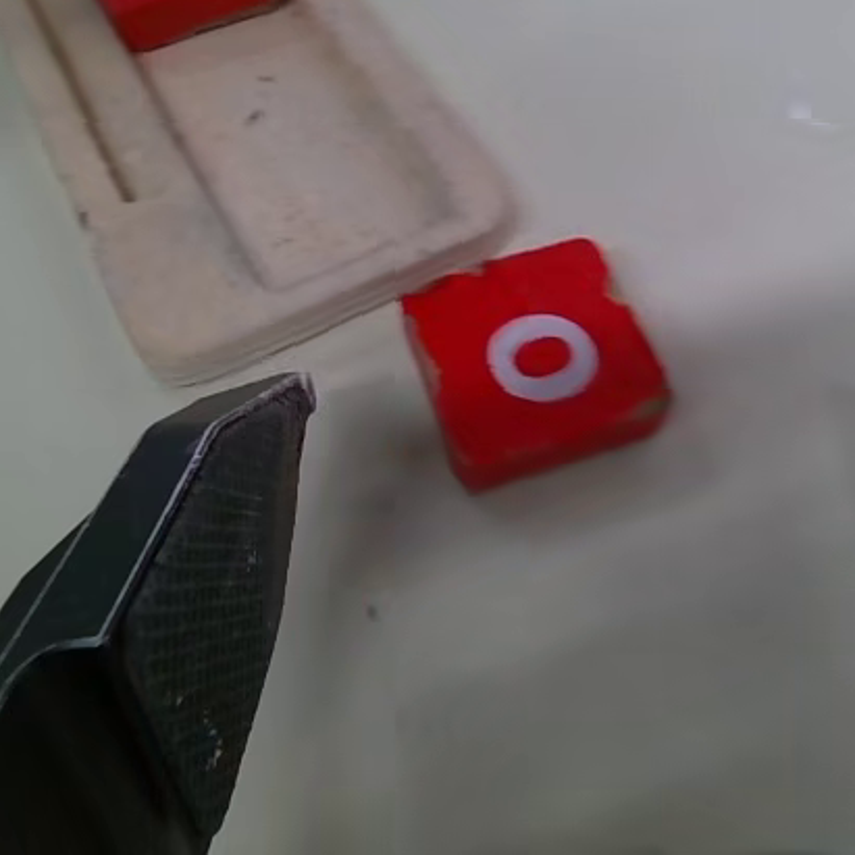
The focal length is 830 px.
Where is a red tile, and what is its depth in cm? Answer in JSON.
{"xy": [543, 375], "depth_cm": 11.1}
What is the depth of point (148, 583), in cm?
6.0
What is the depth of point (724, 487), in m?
0.110
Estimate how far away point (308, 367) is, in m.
0.118
